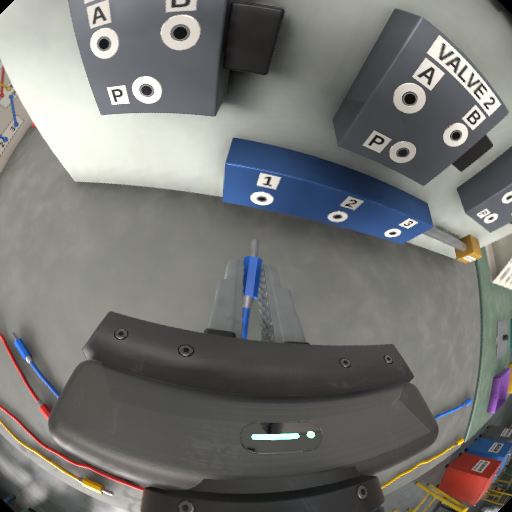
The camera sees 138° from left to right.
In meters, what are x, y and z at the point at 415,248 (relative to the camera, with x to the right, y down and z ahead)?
(0.261, -0.012, 0.279)

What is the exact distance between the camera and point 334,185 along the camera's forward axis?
155mm

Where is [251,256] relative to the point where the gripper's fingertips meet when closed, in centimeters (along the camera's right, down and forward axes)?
(0.1, -1.3, -0.3)

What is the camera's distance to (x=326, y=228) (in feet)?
0.835

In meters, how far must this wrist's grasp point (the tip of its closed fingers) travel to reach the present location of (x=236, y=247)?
0.079

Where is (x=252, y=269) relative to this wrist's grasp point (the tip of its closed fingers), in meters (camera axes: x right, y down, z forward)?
(0.001, -0.004, -0.005)

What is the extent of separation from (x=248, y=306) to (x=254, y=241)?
0.158 ft

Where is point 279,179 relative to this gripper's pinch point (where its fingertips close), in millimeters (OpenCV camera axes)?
(22, -71, 2)

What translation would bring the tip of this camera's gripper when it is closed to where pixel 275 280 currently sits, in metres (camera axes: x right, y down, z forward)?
(0.016, 0.002, -0.022)

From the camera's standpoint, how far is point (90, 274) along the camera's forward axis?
0.186 metres

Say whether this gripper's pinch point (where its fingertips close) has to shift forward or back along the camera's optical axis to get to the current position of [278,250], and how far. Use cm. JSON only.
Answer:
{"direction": "forward", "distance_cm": 8.1}

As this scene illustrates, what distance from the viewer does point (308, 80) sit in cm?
9.9

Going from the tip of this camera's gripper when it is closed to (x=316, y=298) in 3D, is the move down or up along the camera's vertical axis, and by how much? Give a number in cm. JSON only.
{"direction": "down", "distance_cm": 3.4}

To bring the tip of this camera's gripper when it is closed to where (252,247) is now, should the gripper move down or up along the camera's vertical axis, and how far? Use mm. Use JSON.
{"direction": "up", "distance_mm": 19}

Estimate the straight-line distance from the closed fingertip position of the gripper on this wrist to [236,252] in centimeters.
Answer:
7.6

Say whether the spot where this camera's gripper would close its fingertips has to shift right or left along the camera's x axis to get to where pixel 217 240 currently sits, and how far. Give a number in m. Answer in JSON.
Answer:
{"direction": "left", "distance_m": 0.038}

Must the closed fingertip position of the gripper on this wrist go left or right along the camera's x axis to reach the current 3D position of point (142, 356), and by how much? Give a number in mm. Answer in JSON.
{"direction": "left", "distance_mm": 27}

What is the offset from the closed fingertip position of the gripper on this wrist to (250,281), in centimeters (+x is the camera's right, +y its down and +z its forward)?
(0.0, 0.4, -0.8)
